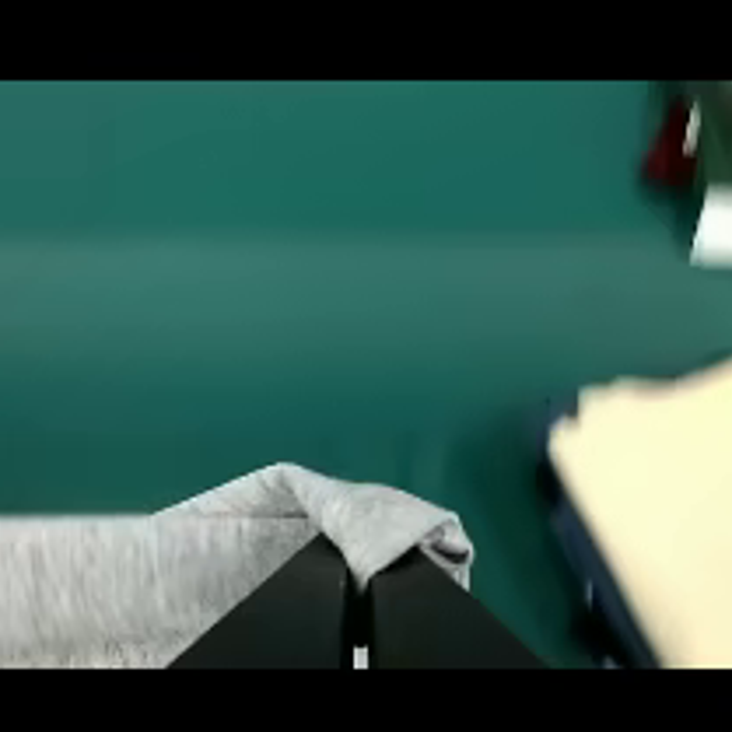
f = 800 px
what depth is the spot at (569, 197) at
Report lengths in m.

0.729 m from the camera.

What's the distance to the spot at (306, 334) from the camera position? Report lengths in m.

Approximately 0.676 m.

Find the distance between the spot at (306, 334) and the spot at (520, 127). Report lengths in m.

Roughly 0.265 m.

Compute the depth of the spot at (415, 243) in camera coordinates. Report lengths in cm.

Around 72.1 cm.

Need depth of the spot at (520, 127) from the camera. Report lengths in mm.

Depth: 732 mm.

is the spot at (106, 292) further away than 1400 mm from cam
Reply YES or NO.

NO

